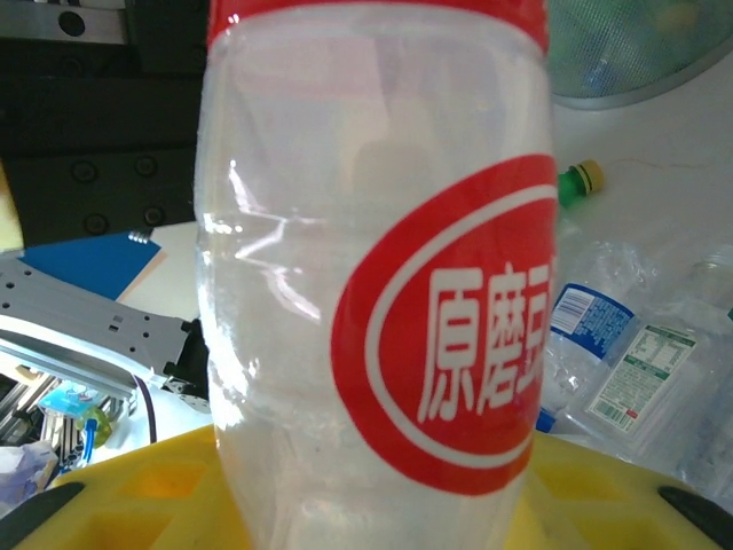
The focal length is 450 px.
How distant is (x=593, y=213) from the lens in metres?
0.427

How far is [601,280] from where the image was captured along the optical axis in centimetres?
33.2

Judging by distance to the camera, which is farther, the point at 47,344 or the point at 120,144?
the point at 47,344

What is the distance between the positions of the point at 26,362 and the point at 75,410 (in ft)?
0.562

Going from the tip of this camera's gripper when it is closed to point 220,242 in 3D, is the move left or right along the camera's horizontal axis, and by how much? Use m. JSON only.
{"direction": "left", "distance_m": 0.020}

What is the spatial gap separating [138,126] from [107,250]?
66.9 centimetres

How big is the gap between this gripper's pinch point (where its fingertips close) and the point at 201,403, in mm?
448

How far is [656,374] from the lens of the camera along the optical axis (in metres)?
0.270

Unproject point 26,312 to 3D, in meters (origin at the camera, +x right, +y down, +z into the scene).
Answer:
(-0.299, 0.033, 0.394)

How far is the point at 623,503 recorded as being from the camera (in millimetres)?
60

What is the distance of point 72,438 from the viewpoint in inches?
32.71

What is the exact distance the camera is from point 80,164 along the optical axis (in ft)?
0.400

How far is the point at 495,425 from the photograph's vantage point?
5.7 centimetres

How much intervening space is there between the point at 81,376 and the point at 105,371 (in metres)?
0.040

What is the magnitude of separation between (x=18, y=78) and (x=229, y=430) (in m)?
0.110

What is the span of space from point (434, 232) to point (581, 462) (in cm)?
4.8

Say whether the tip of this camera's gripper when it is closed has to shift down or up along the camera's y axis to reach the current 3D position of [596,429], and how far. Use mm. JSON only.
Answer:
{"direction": "down", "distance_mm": 62}

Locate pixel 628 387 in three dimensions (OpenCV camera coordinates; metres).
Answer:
(0.163, 0.070, 0.276)

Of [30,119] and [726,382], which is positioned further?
[726,382]

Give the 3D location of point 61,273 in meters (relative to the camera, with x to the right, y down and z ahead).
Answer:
(-0.469, -0.003, 0.689)

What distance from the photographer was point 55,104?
11.7 cm

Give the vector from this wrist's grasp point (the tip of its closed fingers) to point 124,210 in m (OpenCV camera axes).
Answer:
(-0.072, -0.053, 0.037)

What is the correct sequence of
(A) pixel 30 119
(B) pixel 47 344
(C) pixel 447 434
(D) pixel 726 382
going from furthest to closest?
(B) pixel 47 344 > (D) pixel 726 382 > (A) pixel 30 119 > (C) pixel 447 434

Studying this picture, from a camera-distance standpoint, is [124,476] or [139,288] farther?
[139,288]

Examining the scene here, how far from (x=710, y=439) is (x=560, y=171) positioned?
305mm

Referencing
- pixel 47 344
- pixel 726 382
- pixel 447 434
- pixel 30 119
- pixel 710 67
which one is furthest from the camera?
pixel 47 344

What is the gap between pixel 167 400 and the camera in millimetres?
727
